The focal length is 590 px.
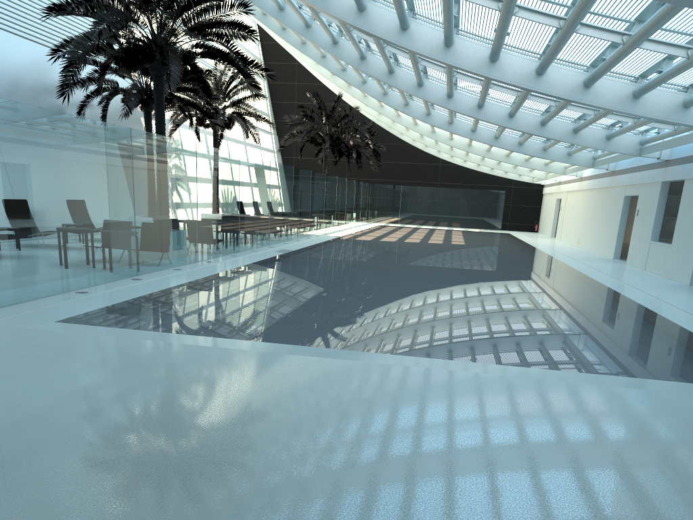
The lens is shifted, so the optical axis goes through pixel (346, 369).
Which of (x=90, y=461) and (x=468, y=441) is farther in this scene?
(x=468, y=441)

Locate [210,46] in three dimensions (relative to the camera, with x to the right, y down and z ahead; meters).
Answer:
(-3.22, -7.64, 13.94)

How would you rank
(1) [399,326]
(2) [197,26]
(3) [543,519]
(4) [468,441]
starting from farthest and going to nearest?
(2) [197,26]
(1) [399,326]
(4) [468,441]
(3) [543,519]

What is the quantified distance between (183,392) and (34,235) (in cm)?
501

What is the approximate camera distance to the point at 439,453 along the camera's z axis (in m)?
4.09

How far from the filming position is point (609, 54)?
10172 mm

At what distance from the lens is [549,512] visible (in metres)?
3.39

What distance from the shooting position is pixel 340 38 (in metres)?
17.7

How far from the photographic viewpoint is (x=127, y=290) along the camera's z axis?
32.5 ft

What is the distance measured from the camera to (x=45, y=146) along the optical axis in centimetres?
843

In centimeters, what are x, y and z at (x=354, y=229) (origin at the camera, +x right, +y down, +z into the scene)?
(47, -786, 3298)

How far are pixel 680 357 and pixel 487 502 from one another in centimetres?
532

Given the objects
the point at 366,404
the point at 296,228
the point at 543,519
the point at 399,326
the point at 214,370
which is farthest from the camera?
the point at 296,228

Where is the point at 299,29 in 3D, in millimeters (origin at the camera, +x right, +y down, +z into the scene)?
(-1422, -10287, 17839)

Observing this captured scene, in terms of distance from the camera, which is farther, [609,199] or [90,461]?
[609,199]

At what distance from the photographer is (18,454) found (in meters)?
3.73

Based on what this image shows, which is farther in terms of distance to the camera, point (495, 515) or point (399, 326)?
point (399, 326)

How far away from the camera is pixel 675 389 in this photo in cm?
601

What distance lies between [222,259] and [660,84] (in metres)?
9.94

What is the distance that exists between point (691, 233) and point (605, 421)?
12.7 metres

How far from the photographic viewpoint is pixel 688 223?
15.3 metres

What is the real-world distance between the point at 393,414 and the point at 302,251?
47.4 ft

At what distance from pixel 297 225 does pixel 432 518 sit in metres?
20.6
